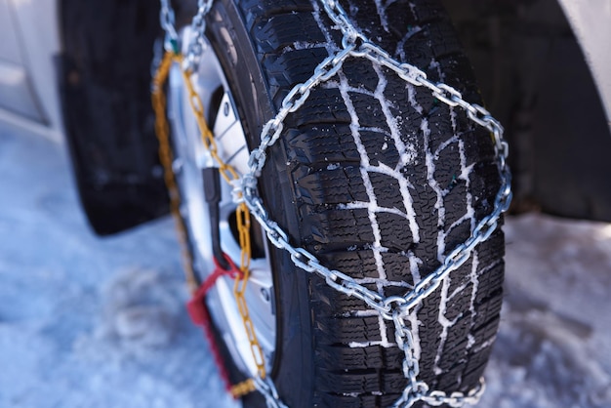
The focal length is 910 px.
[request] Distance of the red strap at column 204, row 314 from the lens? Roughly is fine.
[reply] 1.17 metres
